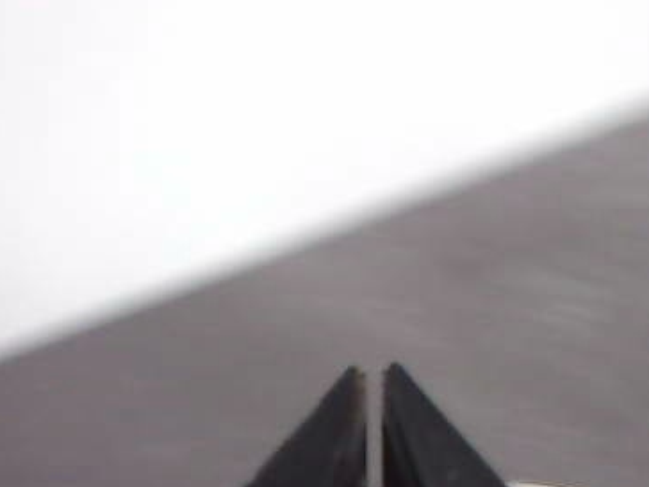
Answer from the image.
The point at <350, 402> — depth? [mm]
About 110 millimeters.
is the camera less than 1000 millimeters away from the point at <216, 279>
yes
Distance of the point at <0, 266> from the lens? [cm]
Estimated at 73.5 centimeters.
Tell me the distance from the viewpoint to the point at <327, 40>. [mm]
It's roughly 797 millimeters from the lens.
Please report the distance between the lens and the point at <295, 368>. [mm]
The camera is 718 millimeters from the point at <295, 368>.
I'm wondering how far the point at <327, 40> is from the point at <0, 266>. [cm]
roughly 36.7 centimeters
